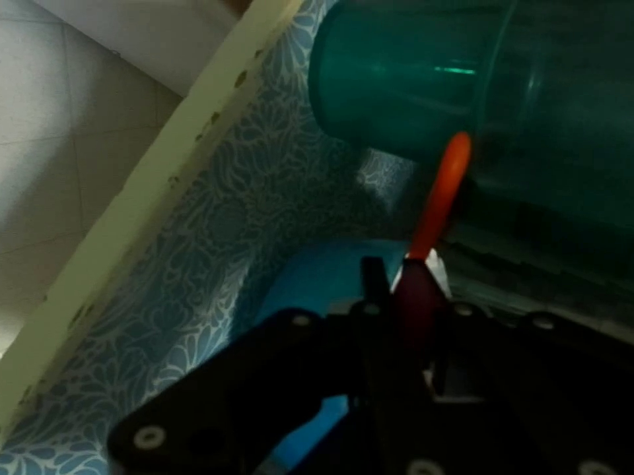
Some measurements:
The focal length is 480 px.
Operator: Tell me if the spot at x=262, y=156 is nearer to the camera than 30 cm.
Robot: yes
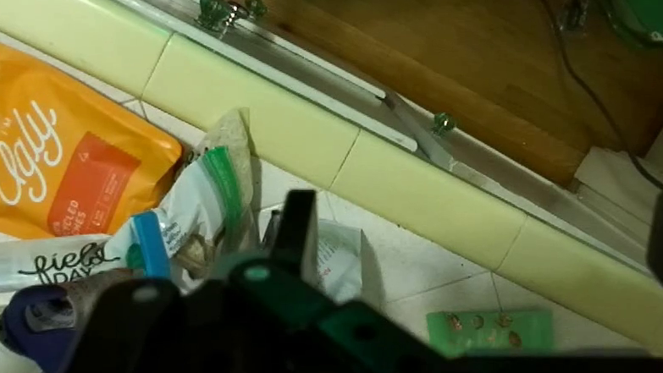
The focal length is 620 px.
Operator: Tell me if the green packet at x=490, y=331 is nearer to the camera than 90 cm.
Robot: yes
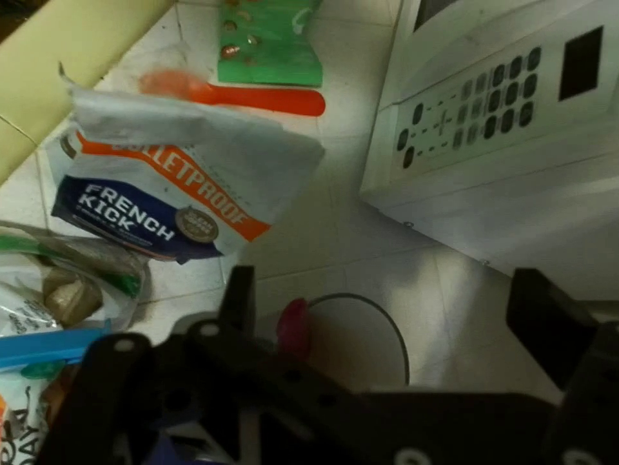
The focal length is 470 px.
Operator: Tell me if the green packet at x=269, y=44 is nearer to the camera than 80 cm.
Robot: yes
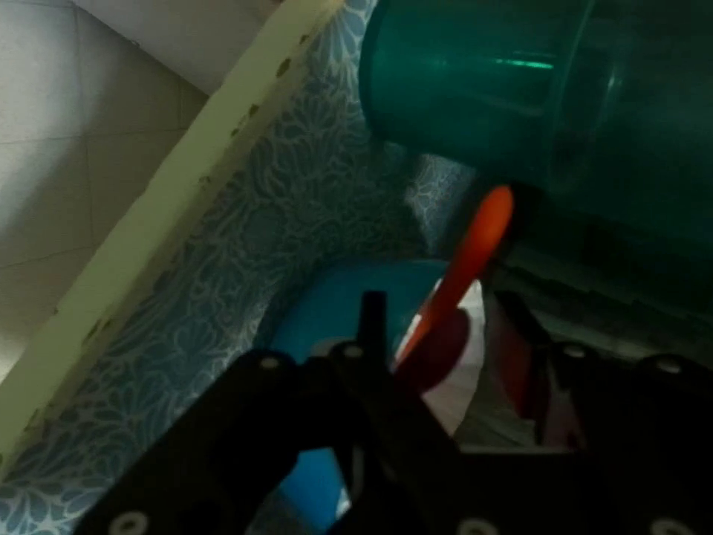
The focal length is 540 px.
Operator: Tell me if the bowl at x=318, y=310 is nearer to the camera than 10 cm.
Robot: no
